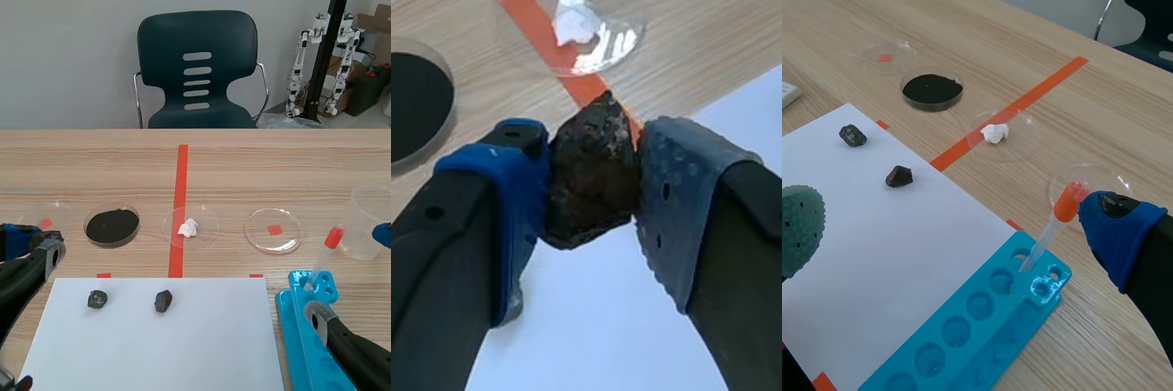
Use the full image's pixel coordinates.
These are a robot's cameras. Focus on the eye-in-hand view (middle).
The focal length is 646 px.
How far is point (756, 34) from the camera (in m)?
0.368
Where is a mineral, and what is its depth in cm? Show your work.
Pixel: (591, 195)
Edge pixels: (550, 168), (640, 176)
Size in the image = √((640 - 550)² + (176 - 168)²) = 90 px
Real size ≈ 1.9 cm
Depth = focal length · real size / size in the image = 646 · 1.9 / 90 = 13.6 cm
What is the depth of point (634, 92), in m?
0.352
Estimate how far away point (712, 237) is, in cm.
11.1
